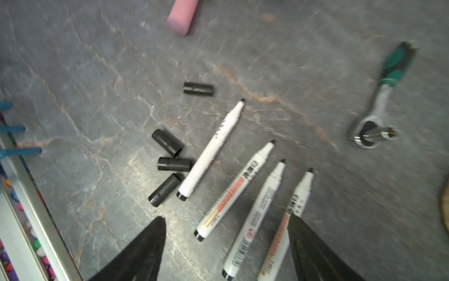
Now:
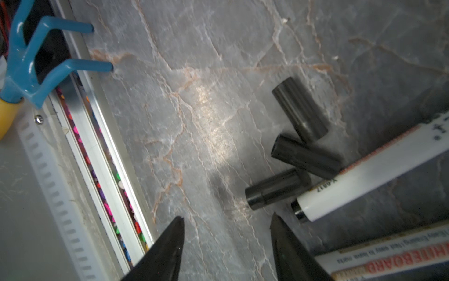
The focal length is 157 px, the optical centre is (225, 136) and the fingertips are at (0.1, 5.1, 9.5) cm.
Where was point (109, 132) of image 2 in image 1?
[31, 203]
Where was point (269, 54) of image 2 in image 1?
[149, 121]
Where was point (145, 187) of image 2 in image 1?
[69, 238]
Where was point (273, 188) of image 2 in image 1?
[165, 188]
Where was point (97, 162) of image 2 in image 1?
[12, 239]
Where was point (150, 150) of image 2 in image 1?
[74, 202]
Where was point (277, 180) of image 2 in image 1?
[165, 183]
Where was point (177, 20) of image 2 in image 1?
[94, 114]
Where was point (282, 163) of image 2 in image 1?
[166, 172]
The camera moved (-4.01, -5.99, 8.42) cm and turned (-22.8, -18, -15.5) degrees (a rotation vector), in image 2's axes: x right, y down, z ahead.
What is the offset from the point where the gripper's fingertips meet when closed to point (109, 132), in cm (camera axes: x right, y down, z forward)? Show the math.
Match in image 1: (31, 203)
Lens distortion: small, but non-square pixels can throw off triangulation
Estimated depth ≈ 14.0 cm
Right of the camera = (x − centre x) × depth ÷ focal length = (109 − 225) × 14.0 ÷ 157 = -10.3 cm
Down from the camera = (y − centre y) × depth ÷ focal length = (132 − 136) × 14.0 ÷ 157 = -0.4 cm
Offset = (right, down, depth) − fingertips = (-10.3, -0.4, 14.0) − (0.1, 5.1, 9.5) = (-10.4, -5.5, 4.5) cm
Between the fingers? no
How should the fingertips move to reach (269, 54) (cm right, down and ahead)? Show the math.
Match in image 1: (149, 121)
Lens distortion: small
With the camera's turn undone = (149, 121) rotated by (22.8, 18, 15.5) degrees = (213, 42)
Shift in x = 213 − 269 = -56 px
Pixels from centre = 213 − 225 = -12 px
Depth = (focal length × move right − pixels from centre × move ahead) ÷ shift = (157 × (-4.01) − (-12) × 8.42) ÷ (-56) = (-629.57 − (-101.04)) ÷ (-56) = -528.53 ÷ (-56) = 9.4 cm
Right of the camera ≈ 2.6 cm
Down from the camera ≈ -4.6 cm
Offset = (right, down, depth) − fingertips = (2.6, -4.6, 9.4) − (0.1, 5.1, 9.5) = (2.5, -9.7, -0.1) cm
Between the fingers? no
